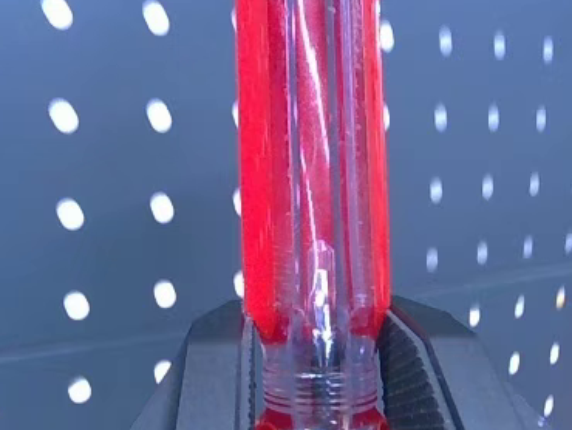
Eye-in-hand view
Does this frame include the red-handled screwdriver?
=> Yes.
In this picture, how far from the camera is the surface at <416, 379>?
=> 0.077 metres.
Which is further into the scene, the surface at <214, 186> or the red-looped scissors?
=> This photo doesn't show any red-looped scissors.
